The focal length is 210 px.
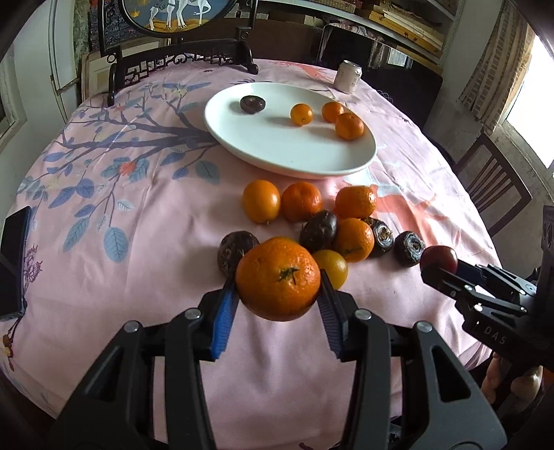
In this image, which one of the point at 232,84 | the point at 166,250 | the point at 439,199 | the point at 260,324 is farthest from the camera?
the point at 232,84

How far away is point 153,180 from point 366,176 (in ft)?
0.90

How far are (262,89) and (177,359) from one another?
399mm

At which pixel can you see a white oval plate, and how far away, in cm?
(277, 152), 26.1 cm

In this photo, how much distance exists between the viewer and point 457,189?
1.028 feet

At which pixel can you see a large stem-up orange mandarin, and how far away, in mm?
(278, 278), 93 mm

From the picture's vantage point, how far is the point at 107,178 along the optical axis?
0.658ft

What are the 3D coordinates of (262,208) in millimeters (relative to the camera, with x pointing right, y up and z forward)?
(-13, 10, 188)

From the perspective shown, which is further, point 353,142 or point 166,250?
point 353,142

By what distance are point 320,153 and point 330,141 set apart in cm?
4.4

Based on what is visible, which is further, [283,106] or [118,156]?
[283,106]

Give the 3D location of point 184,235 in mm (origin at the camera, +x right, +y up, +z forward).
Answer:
(-85, -14, 181)

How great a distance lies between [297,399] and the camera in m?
0.11

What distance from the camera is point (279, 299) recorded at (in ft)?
0.30

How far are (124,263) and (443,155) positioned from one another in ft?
5.47

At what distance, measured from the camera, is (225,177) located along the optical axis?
23.0 cm

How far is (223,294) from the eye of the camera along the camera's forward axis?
9.3 cm

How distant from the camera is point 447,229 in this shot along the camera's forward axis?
0.25 meters

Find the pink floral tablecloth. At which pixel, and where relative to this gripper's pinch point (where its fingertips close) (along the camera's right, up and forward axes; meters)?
(139, 242), offset (-0.127, 0.013, 0.035)

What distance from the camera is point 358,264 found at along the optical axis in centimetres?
19.5
